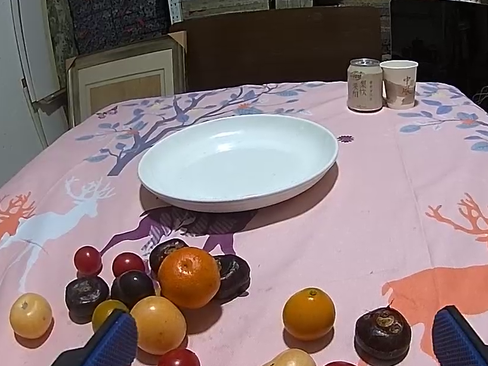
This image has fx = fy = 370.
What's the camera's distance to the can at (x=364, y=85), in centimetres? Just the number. 62.1
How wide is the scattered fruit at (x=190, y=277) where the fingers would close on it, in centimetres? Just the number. 4.6
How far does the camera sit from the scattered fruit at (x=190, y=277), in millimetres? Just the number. 255
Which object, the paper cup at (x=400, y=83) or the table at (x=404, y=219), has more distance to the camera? paper cup
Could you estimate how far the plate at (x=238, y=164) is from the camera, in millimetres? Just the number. 496
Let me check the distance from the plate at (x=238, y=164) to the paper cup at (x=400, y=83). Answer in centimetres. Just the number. 34.2
